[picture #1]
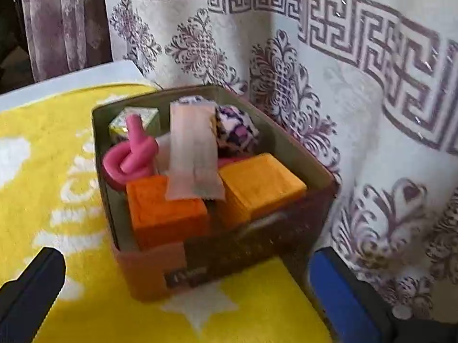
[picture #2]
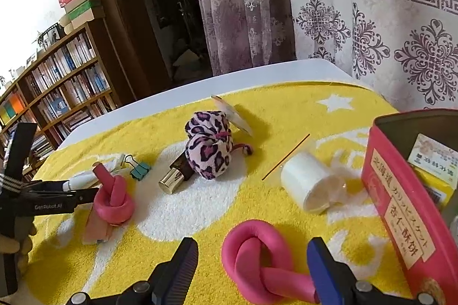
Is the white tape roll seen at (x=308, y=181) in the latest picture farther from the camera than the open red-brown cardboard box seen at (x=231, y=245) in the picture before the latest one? No.
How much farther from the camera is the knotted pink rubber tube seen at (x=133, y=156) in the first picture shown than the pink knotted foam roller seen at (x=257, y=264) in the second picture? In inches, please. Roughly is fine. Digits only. 5
